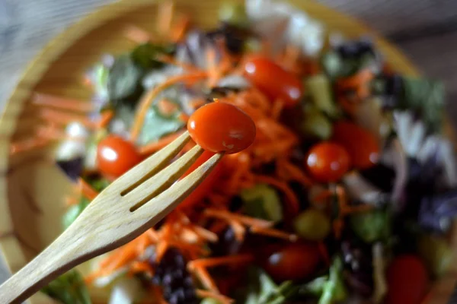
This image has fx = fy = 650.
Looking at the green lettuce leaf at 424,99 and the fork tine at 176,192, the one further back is the green lettuce leaf.
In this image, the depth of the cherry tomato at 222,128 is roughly 23.4 centimeters.
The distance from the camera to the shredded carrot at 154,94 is 31.6 centimeters.
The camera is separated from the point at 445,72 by 40.2 centimeters.
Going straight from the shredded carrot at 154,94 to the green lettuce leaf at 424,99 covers 14.6 centimeters.
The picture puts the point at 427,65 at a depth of 40.4 centimeters.
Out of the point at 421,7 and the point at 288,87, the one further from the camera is the point at 421,7.
